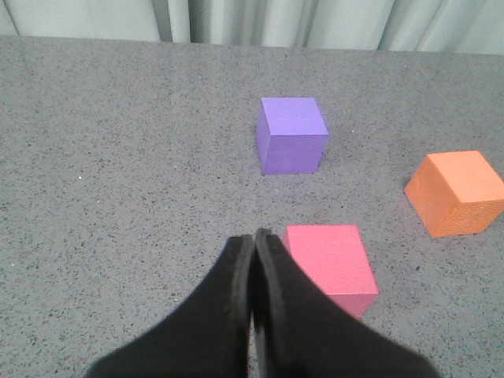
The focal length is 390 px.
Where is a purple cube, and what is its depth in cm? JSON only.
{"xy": [291, 135], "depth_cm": 38.7}
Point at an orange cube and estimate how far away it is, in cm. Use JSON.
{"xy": [457, 192], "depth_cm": 35.4}
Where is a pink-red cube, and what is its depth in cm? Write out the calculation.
Location: (331, 264)
Opposite edges: (307, 225), (375, 297)
Span in the image = sqrt((375 - 307)^2 + (297 - 225)^2) = 99 px
True span ≈ 7.2 cm
Depth = focal length * true span / span in the image = 390 * 7.2 / 99 = 28.4 cm
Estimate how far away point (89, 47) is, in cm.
55.6
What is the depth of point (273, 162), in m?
0.414
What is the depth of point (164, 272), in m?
0.336
